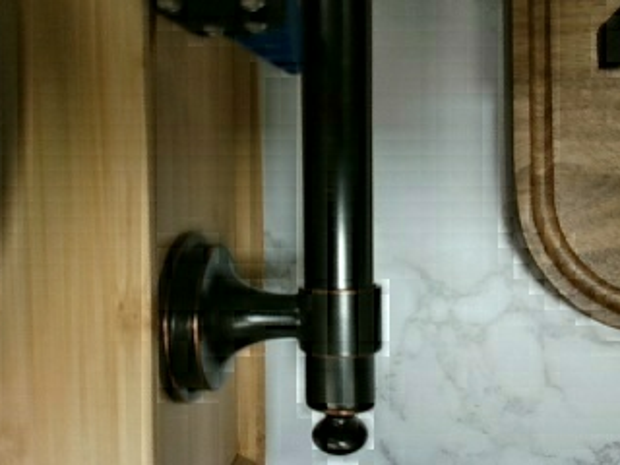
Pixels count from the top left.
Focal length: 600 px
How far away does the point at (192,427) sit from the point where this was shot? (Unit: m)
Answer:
Around 0.190 meters.
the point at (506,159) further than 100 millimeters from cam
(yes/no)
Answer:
yes
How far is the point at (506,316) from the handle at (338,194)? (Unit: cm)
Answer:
I get 12.2 centimeters.
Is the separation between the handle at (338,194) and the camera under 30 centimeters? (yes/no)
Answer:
yes
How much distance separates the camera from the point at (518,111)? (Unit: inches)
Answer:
I'd say 9.3 inches.
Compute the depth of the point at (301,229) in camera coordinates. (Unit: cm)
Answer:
I'd say 26.3 centimeters.
